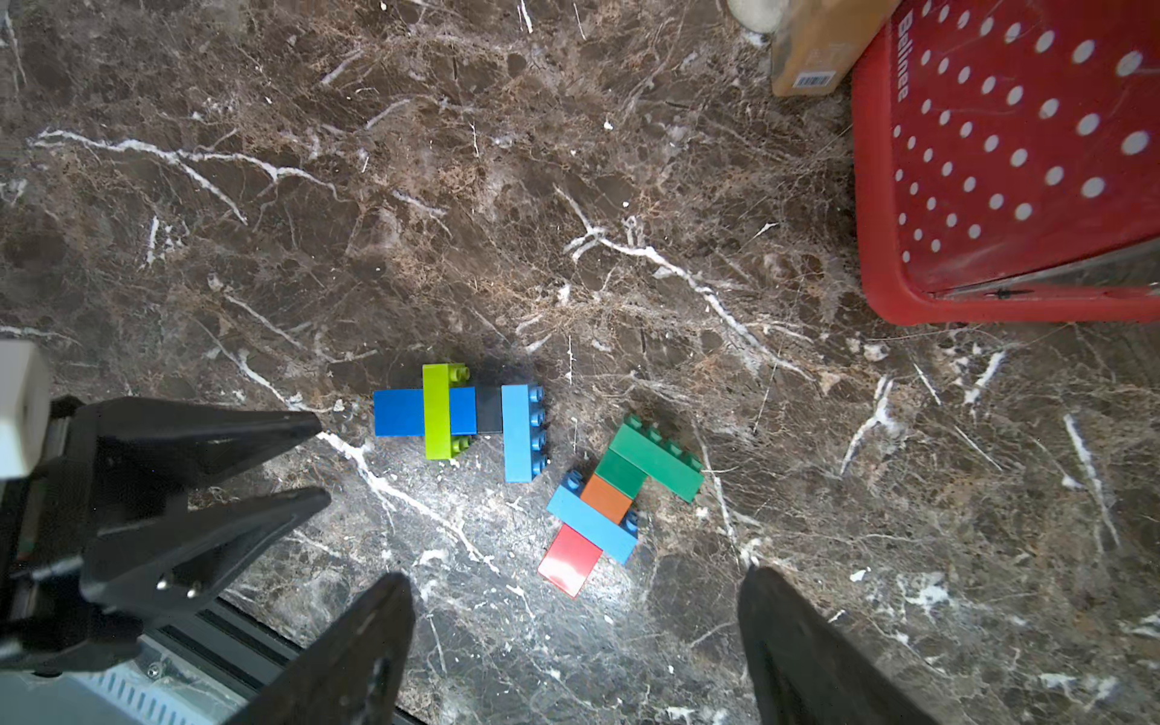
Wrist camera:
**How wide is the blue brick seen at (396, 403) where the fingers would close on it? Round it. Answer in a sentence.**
The physical width of the blue brick seen at (396, 403) comes out to 4 cm.

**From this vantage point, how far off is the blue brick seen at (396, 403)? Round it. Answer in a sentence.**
The estimated depth of the blue brick seen at (396, 403) from the camera is 30 cm.

